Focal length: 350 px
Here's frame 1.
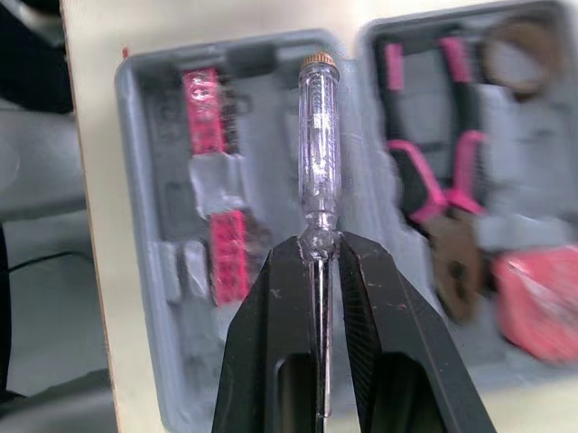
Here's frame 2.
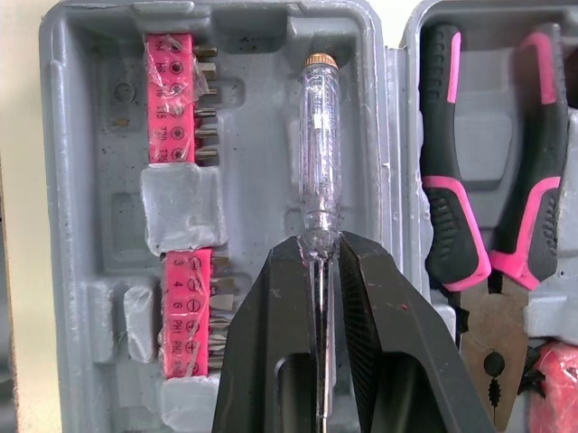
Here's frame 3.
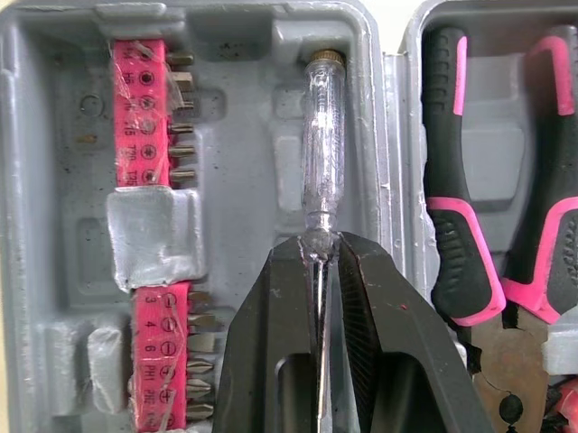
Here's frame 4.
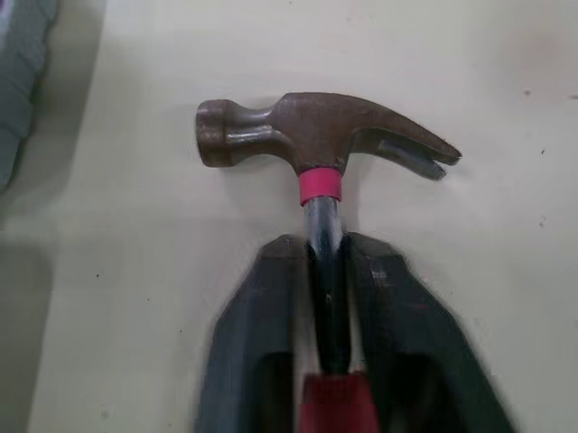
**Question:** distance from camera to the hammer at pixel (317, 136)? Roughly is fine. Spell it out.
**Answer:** ninety-nine millimetres

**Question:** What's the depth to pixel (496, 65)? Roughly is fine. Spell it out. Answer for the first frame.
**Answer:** one hundred ninety-two millimetres

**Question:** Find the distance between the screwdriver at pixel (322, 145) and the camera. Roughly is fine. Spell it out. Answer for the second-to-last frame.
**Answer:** one hundred three millimetres

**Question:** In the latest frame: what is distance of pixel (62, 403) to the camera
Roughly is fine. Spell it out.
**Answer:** eighty-nine millimetres

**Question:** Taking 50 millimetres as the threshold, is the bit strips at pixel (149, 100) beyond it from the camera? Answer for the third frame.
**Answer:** yes

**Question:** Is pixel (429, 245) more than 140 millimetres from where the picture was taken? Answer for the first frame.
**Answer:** yes

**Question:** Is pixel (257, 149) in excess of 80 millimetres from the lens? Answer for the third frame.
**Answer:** yes

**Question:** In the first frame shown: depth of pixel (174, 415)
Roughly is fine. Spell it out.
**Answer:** one hundred eighty millimetres

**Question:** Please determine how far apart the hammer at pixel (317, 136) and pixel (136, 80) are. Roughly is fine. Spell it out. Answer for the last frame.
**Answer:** sixty-seven millimetres

